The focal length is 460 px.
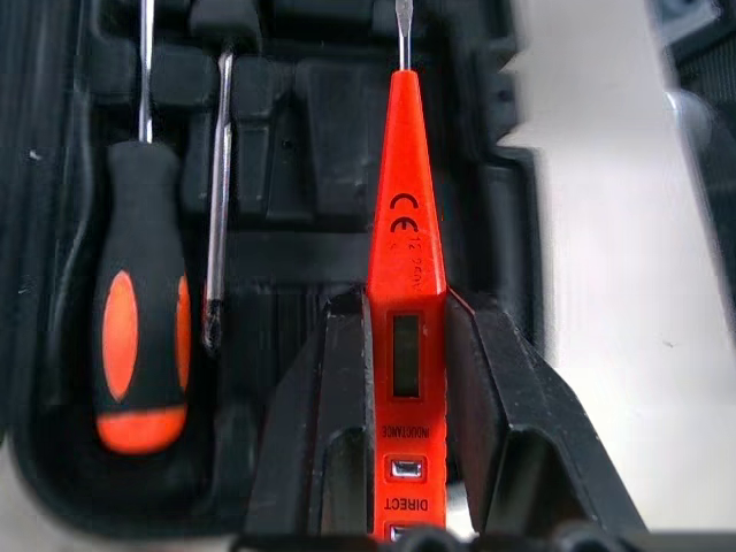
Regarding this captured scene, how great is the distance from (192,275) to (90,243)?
2.8cm

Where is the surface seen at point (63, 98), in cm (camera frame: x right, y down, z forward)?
(-8.4, -4.9, 12.3)

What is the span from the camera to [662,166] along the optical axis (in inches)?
7.69

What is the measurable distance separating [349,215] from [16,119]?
93 millimetres

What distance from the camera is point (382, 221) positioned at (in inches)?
3.70

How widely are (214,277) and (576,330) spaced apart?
0.13 m

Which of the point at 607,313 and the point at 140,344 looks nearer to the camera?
the point at 140,344

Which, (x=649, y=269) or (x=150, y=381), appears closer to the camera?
(x=150, y=381)

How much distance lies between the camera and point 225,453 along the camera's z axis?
0.387ft

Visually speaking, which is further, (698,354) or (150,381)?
(698,354)

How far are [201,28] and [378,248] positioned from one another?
100 millimetres

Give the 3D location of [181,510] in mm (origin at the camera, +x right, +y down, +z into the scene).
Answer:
(-47, 58, 112)

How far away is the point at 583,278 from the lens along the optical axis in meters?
0.17

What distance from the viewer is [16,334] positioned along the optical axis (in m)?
0.11

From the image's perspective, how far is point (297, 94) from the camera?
5.66 inches

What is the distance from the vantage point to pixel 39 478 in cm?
10.2

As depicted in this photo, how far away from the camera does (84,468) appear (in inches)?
4.33

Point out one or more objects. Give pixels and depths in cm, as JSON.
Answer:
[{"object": "small all-red screwdriver", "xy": [404, 220], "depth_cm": 9.3}, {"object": "thin dark shaft", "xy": [220, 196], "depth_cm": 13.4}]
